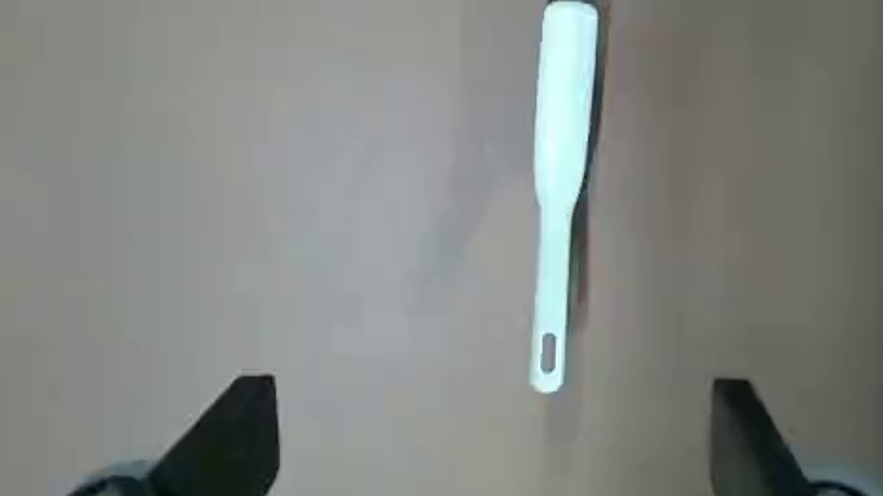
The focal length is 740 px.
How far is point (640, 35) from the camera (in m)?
0.567
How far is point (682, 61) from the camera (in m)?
0.570
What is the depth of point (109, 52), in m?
0.572
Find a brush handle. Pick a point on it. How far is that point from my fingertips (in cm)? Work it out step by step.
Where the fingertips would meet: at (499, 390), depth ≈ 15.6 cm
Brush handle: at (549, 335), depth ≈ 53.2 cm
Forward = object depth - fingertip depth = 53.2 - 15.6 = 37.6 cm
Right of the fingertips ≈ 1.6 cm
Down from the fingertips ≈ 8.2 cm
Distance = sqrt(forward^2 + right^2 + down^2) = sqrt(37.6^2 + 1.6^2 + 8.2^2) = 38.5 cm
